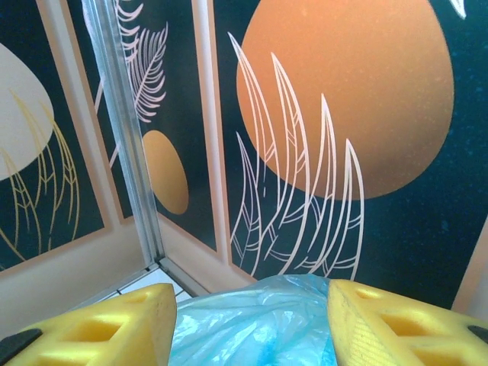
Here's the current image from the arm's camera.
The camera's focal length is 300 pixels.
distance left right from fingers to the bag near (252, 324)?
Compared with the fingertips, the bag near (252, 324) sits off to the side by 4 mm to the right.
In the gripper's own coordinates, how far up or down is the bag near (252, 324) from its approach axis?
The vertical component of the bag near (252, 324)'s offset from the gripper axis, in the wrist image, is 118 mm down.
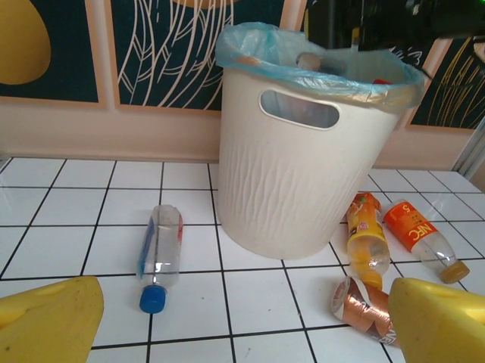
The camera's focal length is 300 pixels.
distance left right from fingers to the copper-wrapped bottle near (364, 306)?
Compared with the fingertips, the copper-wrapped bottle near (364, 306) sits off to the side by 152 mm to the right.
In the gripper's own coordinates, how far up or down is the copper-wrapped bottle near (364, 306) from its approach axis?
The vertical component of the copper-wrapped bottle near (364, 306)'s offset from the gripper axis, in the wrist image, is 233 mm down.
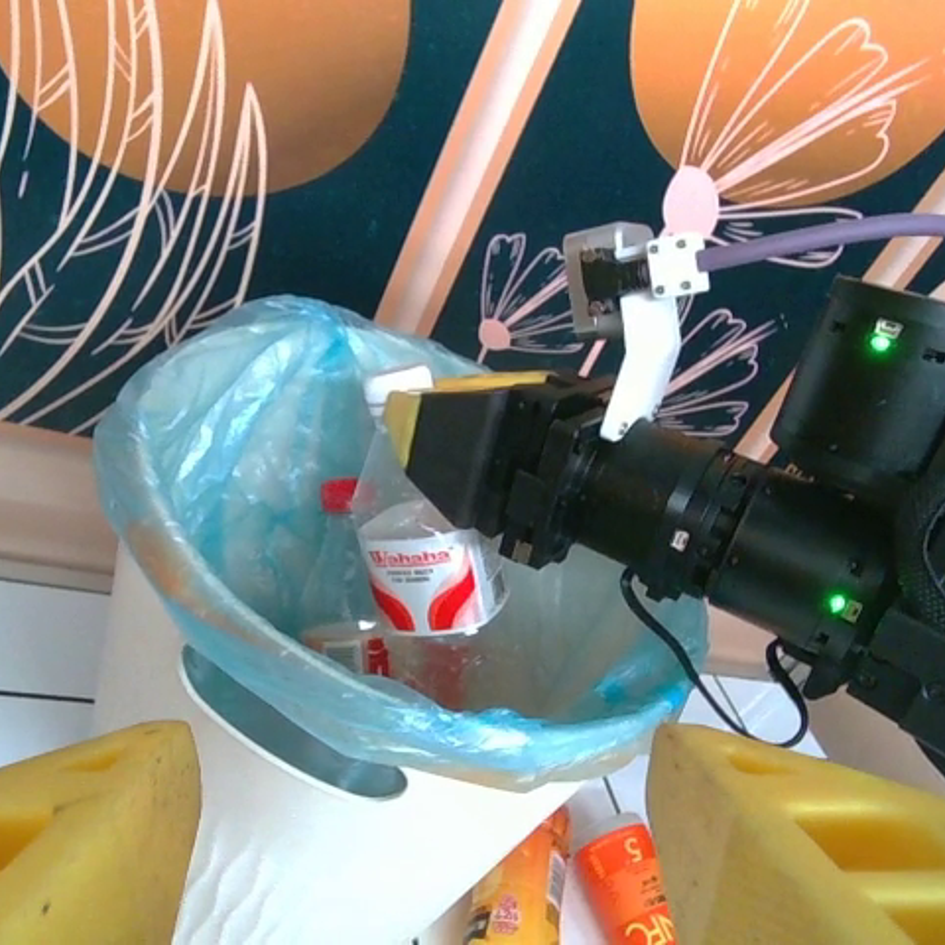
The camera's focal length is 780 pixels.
distance left right from fingers to the bin near (278, 847)?
Compared with the fingertips, the bin near (278, 847) sits off to the side by 53 mm to the left.
In the gripper's own coordinates, how far up or down is the bin near (278, 847) from its approach axis?
The vertical component of the bin near (278, 847)'s offset from the gripper axis, in the wrist image, is 185 mm down.
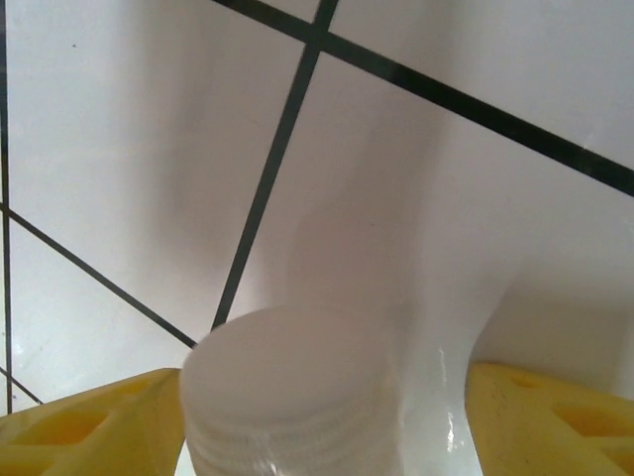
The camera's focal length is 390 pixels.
distance left right from fingers to the white bottle cap near (287, 377)?
Compared with the fingertips, the white bottle cap near (287, 377) sits off to the side by 9 mm to the left.
